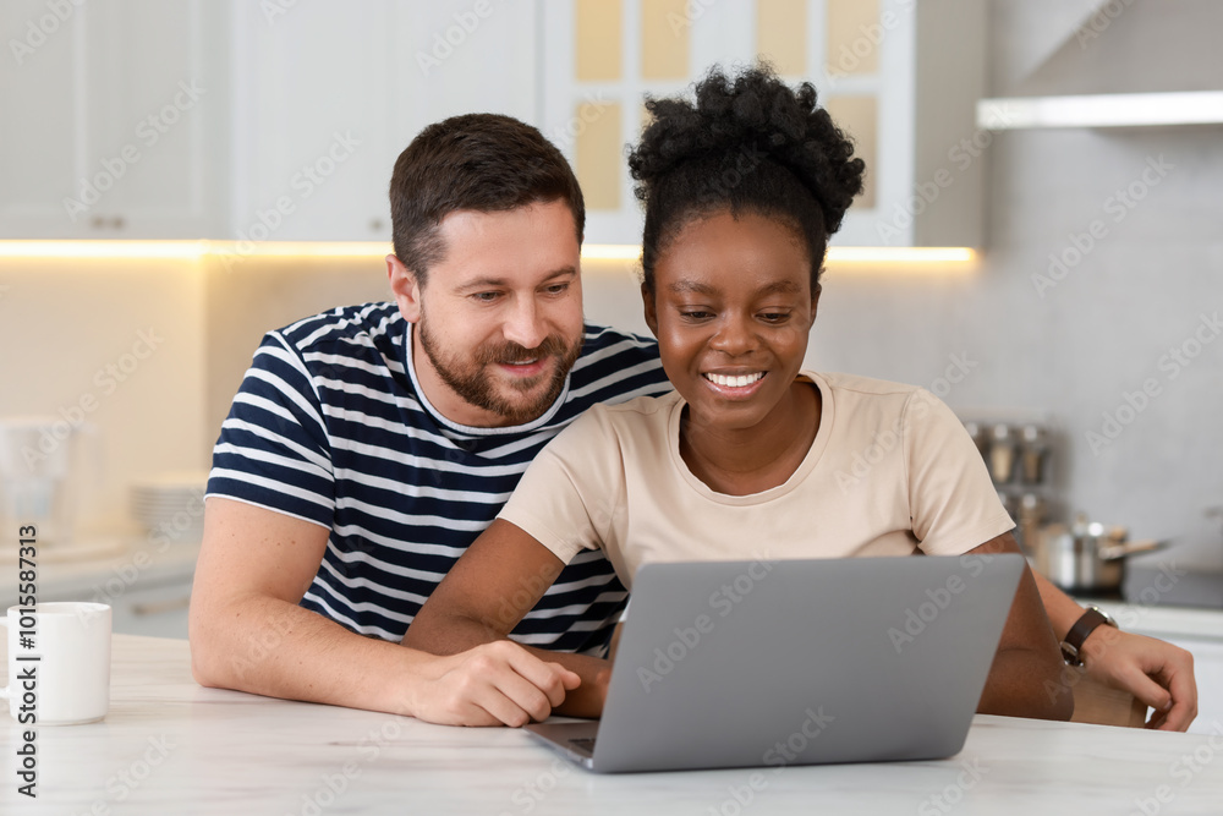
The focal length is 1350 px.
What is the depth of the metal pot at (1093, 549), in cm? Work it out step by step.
Endpoints: (1033, 556), (1170, 543)
Real size ≈ 26.7 cm
Size in the image = √((1170 − 1033)² + (556 − 543)²) = 138 px
Depth = focal length × real size ÷ size in the image = 1350 × 26.7 ÷ 138 = 261.2 cm
